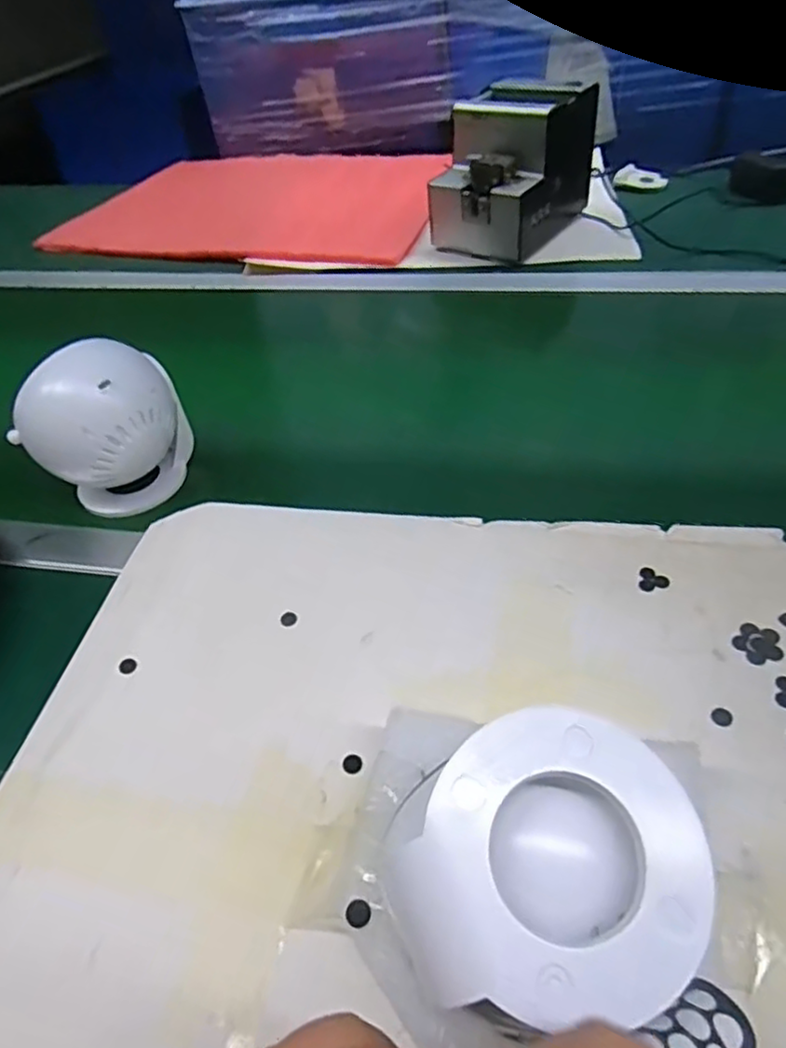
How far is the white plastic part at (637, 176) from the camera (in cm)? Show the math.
Opposite edges: (614, 175), (668, 183)
Physical span ≈ 7.6 cm
Span in pixels = √((668 − 614)² + (183 − 175)²) = 55 px
Focal length ≈ 650 px
Depth = focal length × physical span / span in pixels = 650 × 7.6 / 55 = 89.8 cm
